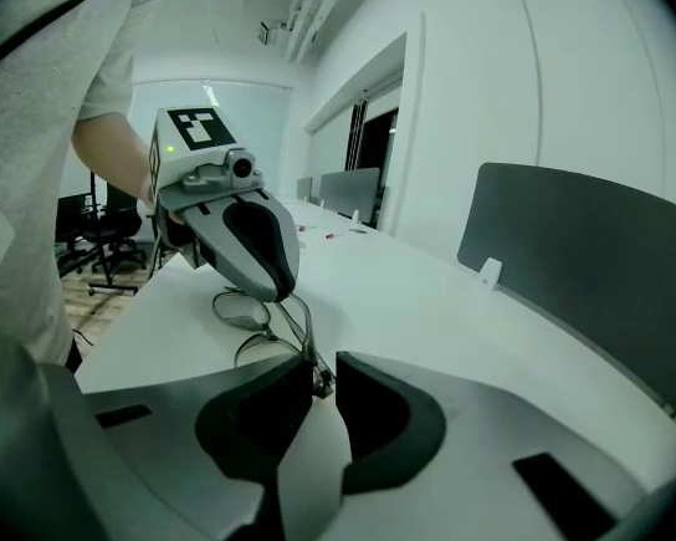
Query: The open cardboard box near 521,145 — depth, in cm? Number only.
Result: no open cardboard box visible
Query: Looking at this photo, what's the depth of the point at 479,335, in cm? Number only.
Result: 20
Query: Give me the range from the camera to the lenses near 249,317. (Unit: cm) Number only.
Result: 17
